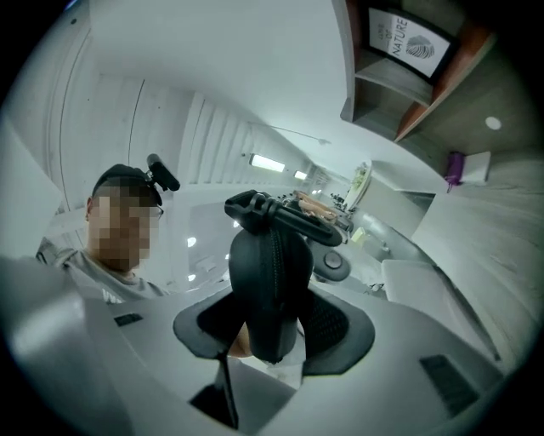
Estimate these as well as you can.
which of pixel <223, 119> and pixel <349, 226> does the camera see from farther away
pixel <349, 226>
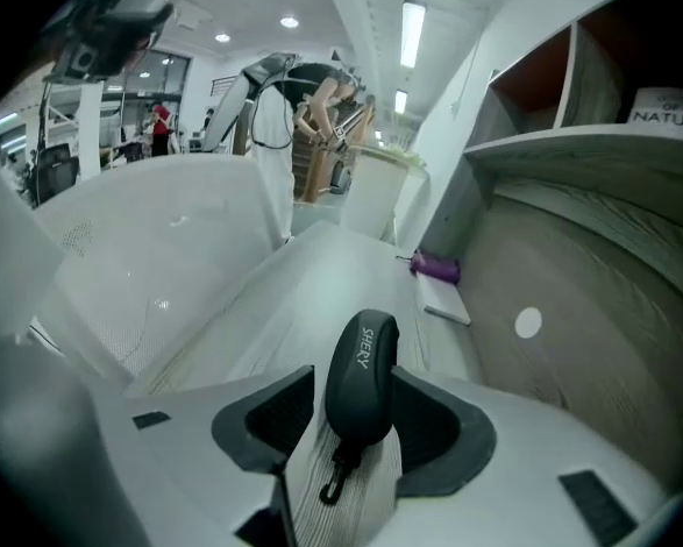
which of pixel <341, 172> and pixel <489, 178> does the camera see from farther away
pixel <341, 172>
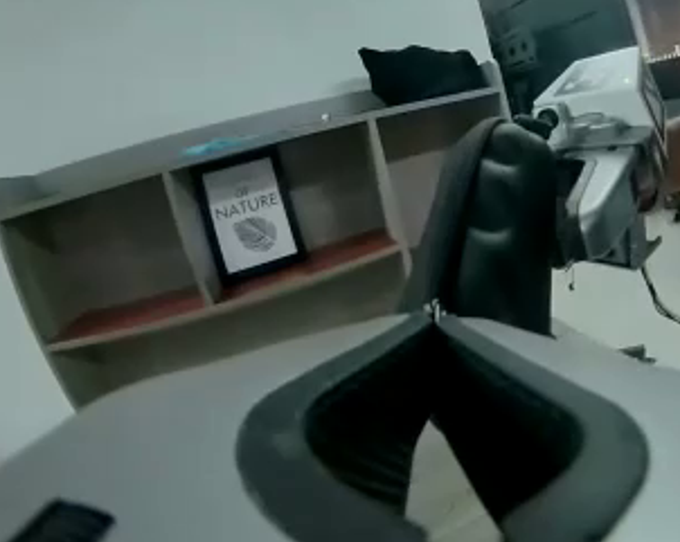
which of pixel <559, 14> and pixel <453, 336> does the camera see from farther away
pixel <559, 14>
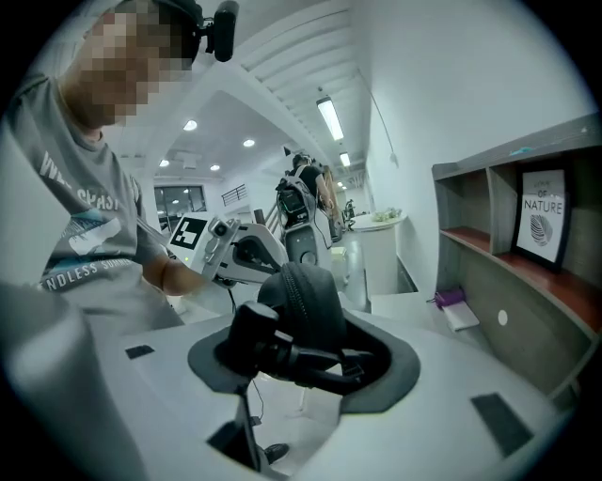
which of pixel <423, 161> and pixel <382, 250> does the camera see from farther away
pixel <382, 250>
